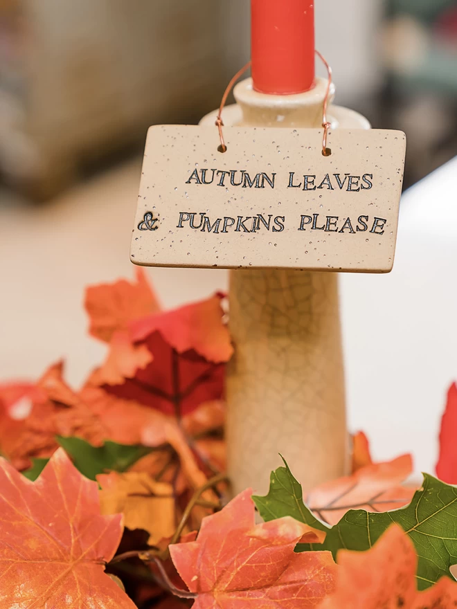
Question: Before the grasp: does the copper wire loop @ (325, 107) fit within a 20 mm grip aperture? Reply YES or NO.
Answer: NO

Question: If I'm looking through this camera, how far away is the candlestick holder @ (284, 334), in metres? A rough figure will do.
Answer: 0.36 m

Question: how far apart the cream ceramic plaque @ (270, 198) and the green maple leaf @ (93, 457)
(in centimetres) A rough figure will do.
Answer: 13 cm

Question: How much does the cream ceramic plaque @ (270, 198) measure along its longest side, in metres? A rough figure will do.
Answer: 0.08 m

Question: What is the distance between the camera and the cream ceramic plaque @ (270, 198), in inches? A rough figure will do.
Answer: 13 in

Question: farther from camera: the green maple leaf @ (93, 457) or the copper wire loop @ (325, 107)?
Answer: the green maple leaf

